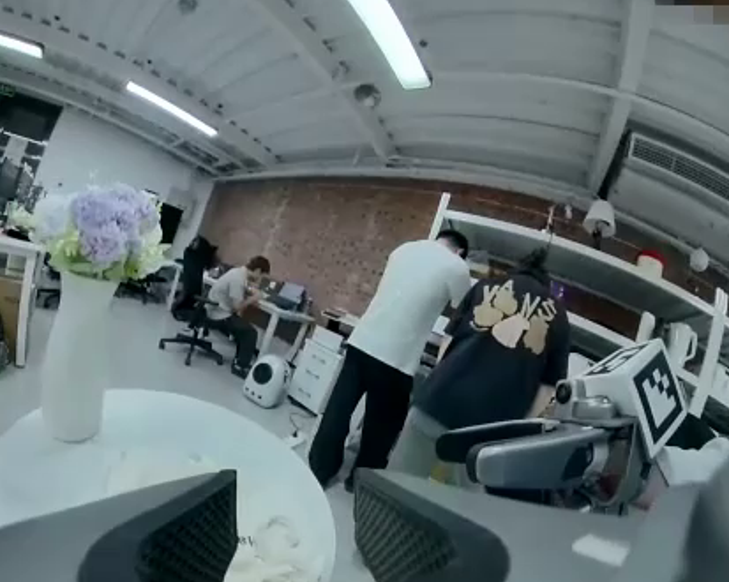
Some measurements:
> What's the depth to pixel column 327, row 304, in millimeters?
2874 millimeters
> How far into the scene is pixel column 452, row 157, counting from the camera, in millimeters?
2864 millimeters
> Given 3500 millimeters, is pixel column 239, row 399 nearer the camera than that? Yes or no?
Yes
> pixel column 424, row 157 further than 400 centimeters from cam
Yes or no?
No
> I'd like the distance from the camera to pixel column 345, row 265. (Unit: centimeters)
292.8 centimeters
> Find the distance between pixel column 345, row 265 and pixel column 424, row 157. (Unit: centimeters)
153.6 centimeters
